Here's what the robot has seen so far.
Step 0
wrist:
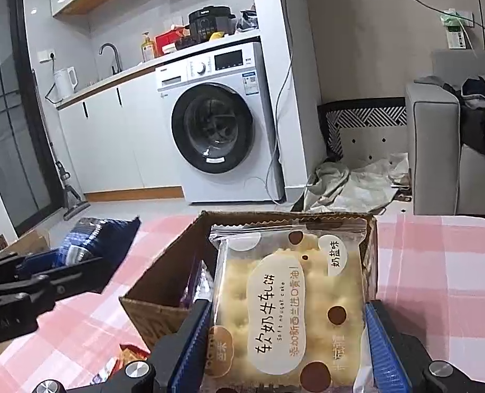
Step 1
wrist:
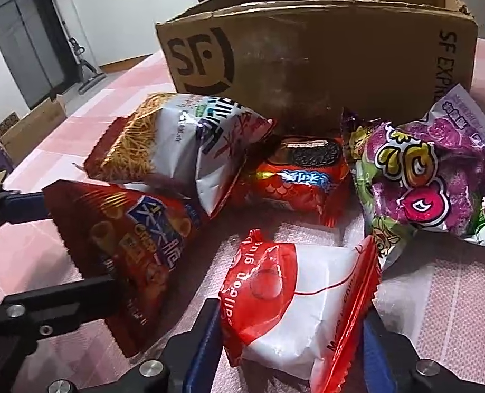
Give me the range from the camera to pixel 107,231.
Approximately 0.14m.
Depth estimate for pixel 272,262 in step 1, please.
It's 0.12m away.
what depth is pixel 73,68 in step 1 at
Depth: 2.53m.
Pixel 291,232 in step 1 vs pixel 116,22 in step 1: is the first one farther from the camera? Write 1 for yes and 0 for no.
0
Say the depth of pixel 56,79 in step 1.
Roughly 2.43m from the viewpoint.
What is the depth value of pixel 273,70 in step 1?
Approximately 0.20m.
